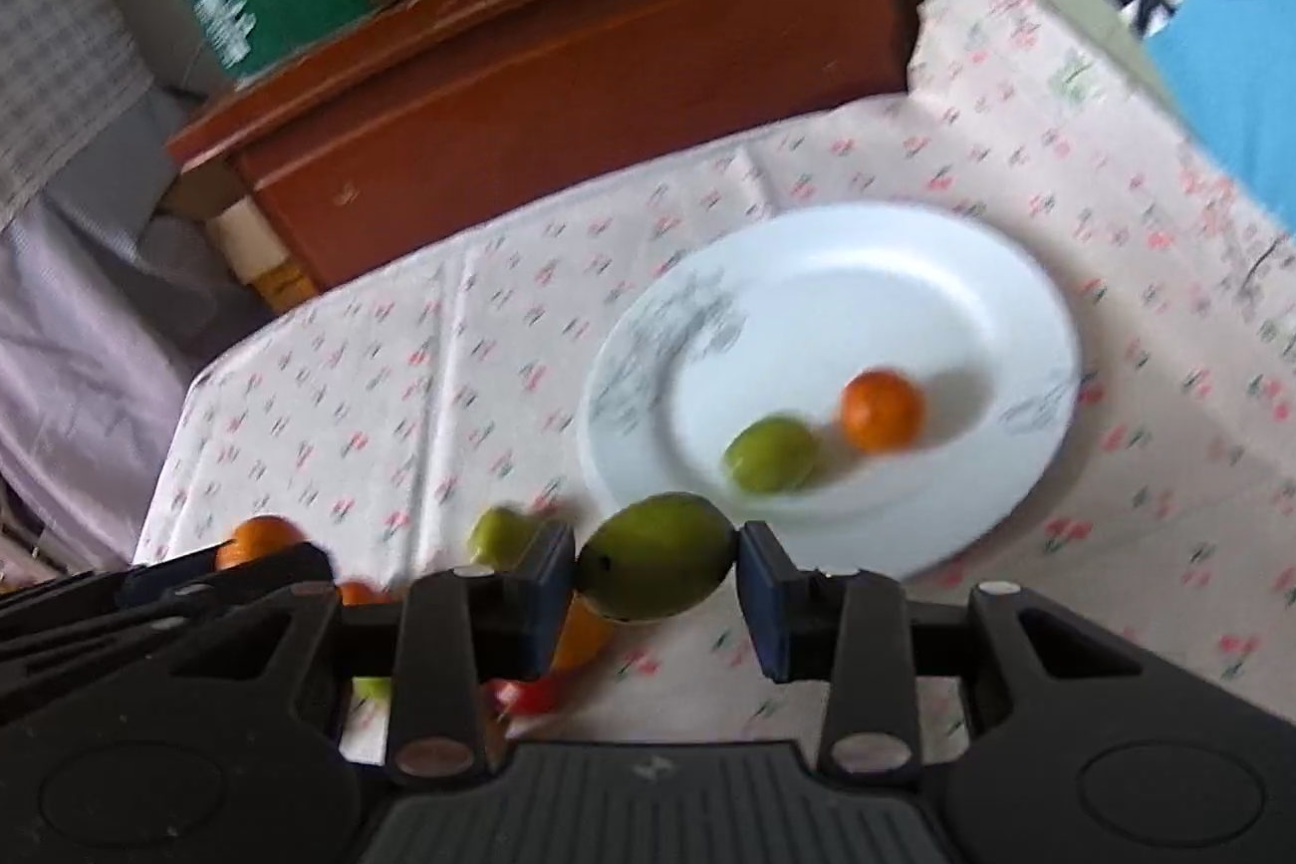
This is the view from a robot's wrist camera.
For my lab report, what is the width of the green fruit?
~0.032 m
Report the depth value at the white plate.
~0.323 m
